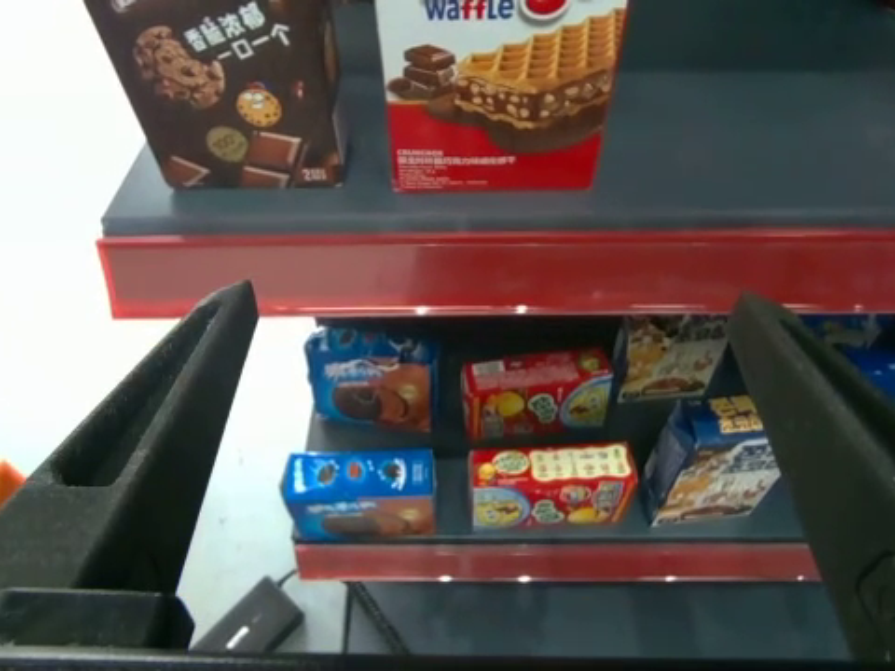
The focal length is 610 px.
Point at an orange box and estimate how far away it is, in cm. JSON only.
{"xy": [541, 485], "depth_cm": 52.9}
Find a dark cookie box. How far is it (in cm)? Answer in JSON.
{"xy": [226, 64], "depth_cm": 23.0}
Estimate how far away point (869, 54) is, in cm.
36.6
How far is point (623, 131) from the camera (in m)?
0.31
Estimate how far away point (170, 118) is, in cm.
24.9
